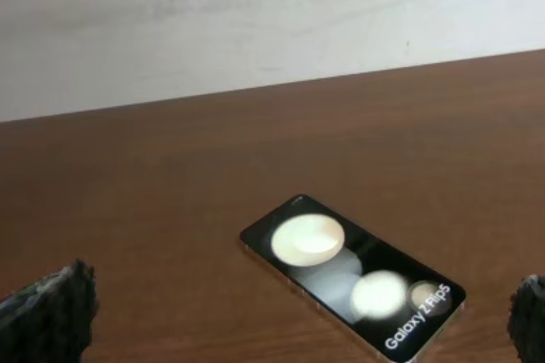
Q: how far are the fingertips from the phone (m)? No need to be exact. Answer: 0.22 meters
